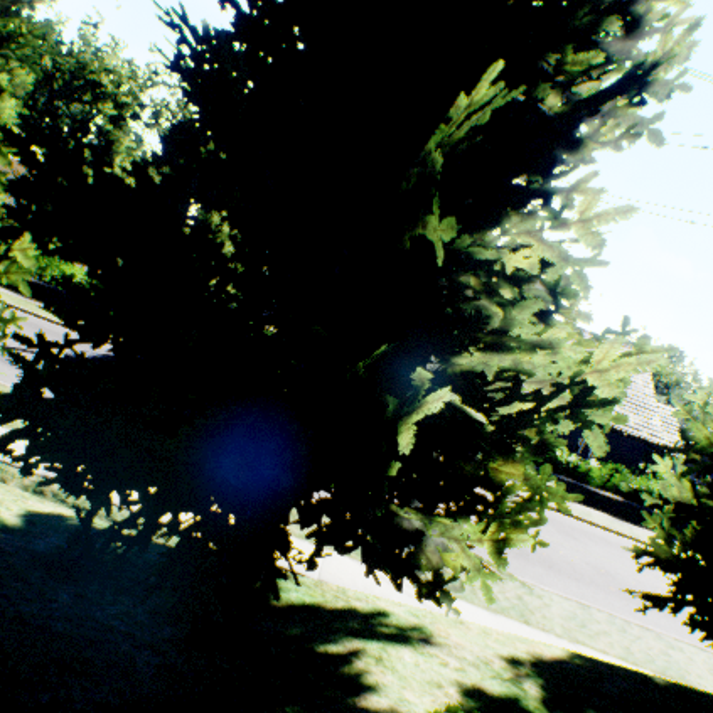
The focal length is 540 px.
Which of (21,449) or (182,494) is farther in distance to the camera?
(21,449)

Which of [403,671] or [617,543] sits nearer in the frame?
[403,671]

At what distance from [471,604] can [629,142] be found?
6384 millimetres

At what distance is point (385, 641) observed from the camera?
4445 mm

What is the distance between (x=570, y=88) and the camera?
4.80 meters

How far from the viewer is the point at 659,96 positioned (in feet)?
14.8

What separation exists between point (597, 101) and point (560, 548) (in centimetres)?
1203

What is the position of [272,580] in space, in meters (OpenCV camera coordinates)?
(-0.63, 1.70, 3.87)

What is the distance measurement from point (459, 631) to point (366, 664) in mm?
1452

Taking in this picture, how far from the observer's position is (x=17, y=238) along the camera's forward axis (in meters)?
3.30

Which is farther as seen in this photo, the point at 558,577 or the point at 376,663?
the point at 558,577

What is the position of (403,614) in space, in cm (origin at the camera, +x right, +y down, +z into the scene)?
(47, 260, 515)

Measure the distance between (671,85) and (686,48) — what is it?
431 millimetres

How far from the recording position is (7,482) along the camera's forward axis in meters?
6.68

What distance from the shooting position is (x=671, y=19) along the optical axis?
4613mm

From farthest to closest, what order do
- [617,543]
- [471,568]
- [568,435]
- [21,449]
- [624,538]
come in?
[568,435] > [624,538] > [617,543] > [21,449] > [471,568]

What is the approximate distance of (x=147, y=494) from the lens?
12.5 feet

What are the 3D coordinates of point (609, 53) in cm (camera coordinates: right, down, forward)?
(212, -250, 489)

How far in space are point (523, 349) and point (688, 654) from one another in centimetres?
895

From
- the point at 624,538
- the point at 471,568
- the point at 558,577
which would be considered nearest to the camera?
the point at 471,568

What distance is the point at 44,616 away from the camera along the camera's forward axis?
3497 mm

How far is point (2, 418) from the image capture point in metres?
3.50

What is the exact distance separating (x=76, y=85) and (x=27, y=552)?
243 feet
